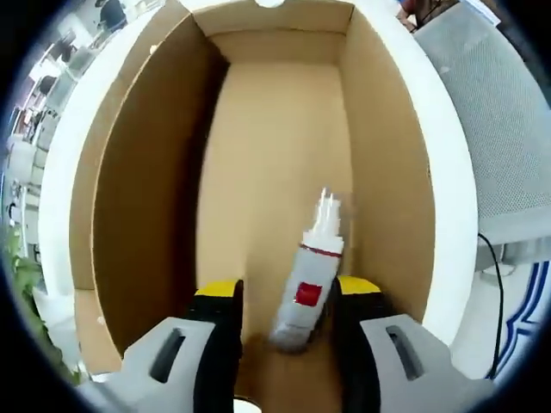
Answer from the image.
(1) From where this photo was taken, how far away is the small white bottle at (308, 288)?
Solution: approximately 9.7 cm
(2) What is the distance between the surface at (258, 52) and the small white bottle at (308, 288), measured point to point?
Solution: approximately 22.3 cm
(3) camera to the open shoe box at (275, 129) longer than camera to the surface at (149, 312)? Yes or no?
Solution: yes
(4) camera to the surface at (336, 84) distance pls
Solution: approximately 15.7 cm
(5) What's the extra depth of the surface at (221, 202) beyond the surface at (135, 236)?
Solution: approximately 5.7 cm
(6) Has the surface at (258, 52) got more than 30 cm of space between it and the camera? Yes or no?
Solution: no
